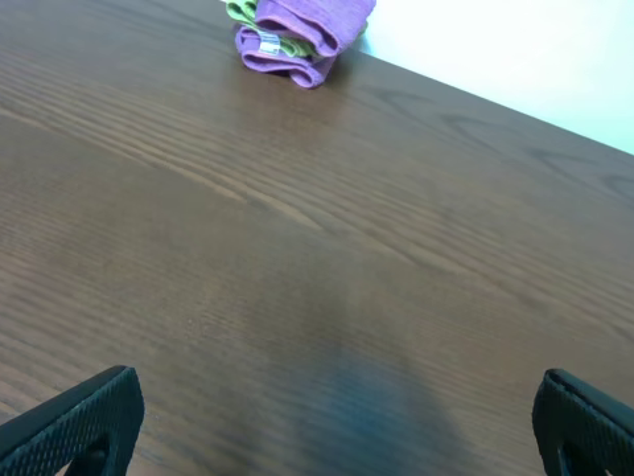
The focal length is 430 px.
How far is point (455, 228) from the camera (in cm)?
36.7
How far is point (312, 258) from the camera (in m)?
0.302
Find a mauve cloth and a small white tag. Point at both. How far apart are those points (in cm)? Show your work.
Mauve cloth: pixel (326, 21), depth: about 41.5 cm
Small white tag: pixel (271, 45), depth: about 44.2 cm
Gap across the image: about 5.9 cm
Depth gap = 44.2 - 41.5 = 2.7 cm
Total distance = sqrt(gap across the image^2 + depth gap^2) = sqrt(5.9^2 + 2.7^2) = 6.5 cm
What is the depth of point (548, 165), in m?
0.492
